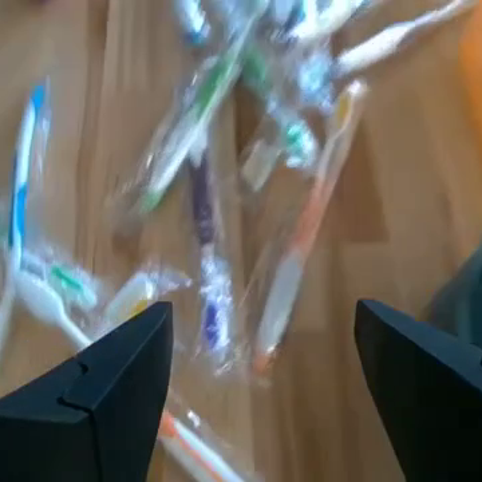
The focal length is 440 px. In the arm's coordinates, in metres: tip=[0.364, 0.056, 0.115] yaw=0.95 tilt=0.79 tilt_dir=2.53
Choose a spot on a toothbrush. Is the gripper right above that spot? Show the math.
Toothbrush: pixel (348, 105)
Going straight down, the gripper lands at: (254, 376)
Error right in the image ≈ 0.060 m
Error up in the image ≈ 0.161 m
Image right, in the arm's axes = (cos(yaw), sin(yaw)) = (cos(0.95), sin(0.95)) = (0.582, 0.813)
Image up, in the arm's axes = (-sin(yaw), cos(yaw)) = (-0.813, 0.582)
Move = error right × image right + error up × image up = 0.060 × (0.582, 0.813) + 0.161 × (-0.813, 0.582) = (-0.096, 0.142) m
Goal = tip + move = (0.364, 0.056) + (-0.096, 0.142) = (0.268, 0.198) m
Length of the move = √((-0.096)² + 0.142²) = 0.171 m
Lined up (within 0.02 m)? 0.171 ≥ 0.02, so no
